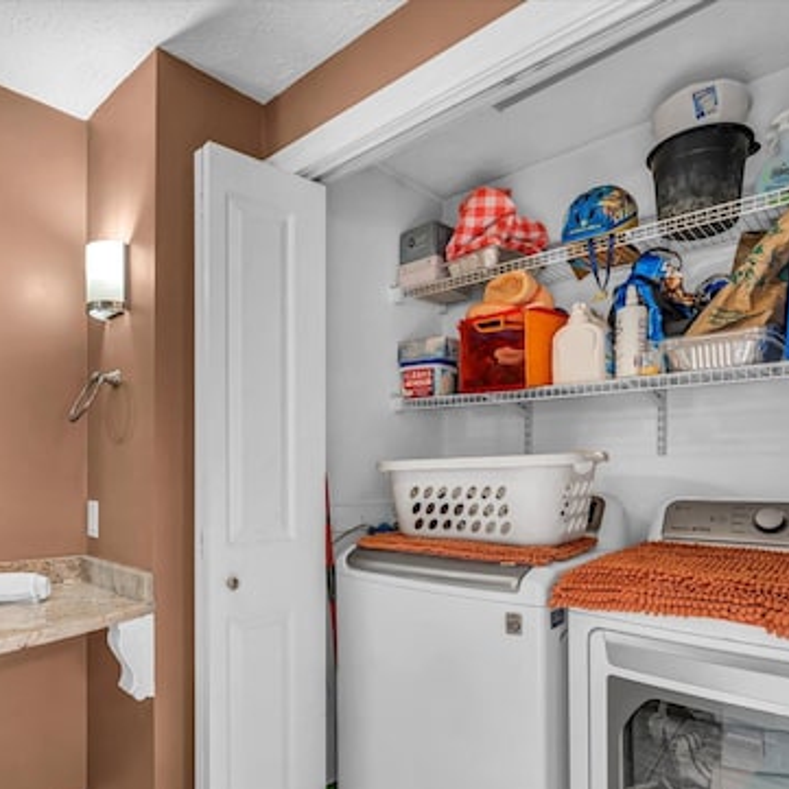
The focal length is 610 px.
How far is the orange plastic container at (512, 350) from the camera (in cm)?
201.2
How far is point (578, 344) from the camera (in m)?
1.834
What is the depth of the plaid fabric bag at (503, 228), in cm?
211.9
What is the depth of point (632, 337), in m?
1.754
